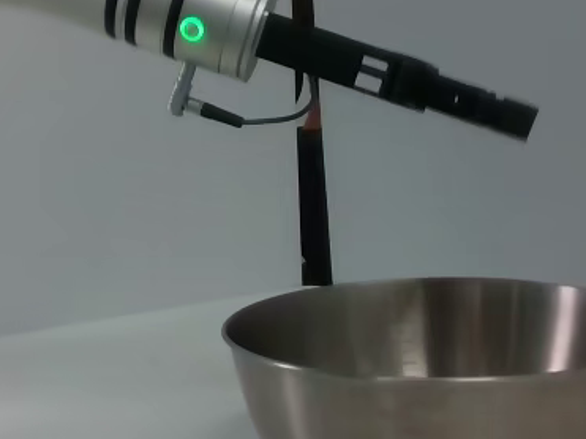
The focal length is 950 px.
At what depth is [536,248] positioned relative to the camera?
793mm

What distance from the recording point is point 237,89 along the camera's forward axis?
1.00 meters

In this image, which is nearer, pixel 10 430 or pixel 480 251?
pixel 10 430

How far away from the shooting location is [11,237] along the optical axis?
88.8cm

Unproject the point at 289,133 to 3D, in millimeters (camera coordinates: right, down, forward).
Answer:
(-3, -93, 1036)

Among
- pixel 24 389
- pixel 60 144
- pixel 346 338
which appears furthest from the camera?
pixel 60 144

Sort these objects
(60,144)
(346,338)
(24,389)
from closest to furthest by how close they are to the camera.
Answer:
(346,338)
(24,389)
(60,144)

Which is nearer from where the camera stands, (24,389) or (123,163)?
(24,389)

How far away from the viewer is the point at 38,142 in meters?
0.89

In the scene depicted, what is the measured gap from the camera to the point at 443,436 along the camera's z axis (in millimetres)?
406

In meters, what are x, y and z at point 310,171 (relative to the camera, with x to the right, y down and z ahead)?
(0.019, -0.054, 1.063)

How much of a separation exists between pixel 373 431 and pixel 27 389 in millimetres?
388

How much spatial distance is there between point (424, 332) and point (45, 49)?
19.23 inches

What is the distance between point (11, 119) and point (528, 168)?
18.15 inches

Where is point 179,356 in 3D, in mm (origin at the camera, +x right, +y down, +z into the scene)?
(-96, 116, 803)

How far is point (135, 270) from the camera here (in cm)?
96.1

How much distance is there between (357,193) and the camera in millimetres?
1008

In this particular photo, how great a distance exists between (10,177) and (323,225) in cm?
35.9

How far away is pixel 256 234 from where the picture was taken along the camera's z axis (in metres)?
1.03

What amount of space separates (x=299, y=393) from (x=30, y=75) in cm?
55.7

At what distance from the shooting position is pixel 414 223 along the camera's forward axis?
0.93m

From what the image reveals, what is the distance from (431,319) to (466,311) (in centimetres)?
2.1
